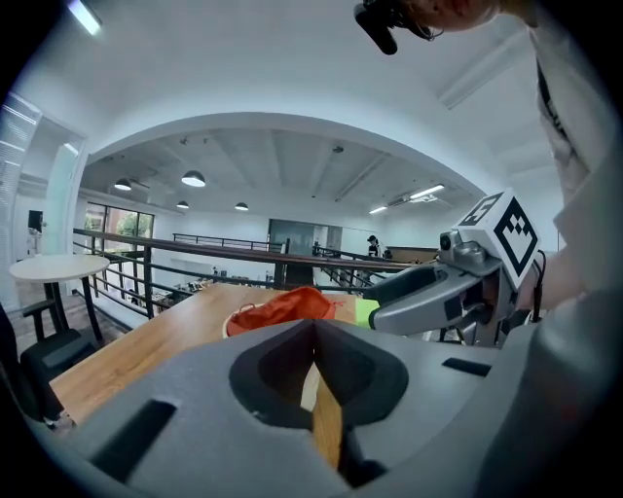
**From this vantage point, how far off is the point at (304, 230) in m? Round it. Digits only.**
6.8

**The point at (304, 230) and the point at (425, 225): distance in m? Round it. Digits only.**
5.1

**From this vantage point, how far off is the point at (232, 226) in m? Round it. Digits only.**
6.3

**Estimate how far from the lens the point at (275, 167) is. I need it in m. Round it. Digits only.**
4.5

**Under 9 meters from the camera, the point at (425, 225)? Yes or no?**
yes

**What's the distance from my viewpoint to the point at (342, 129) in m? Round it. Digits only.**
1.1

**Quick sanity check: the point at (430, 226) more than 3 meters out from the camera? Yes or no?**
yes

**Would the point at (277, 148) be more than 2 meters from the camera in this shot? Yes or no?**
yes

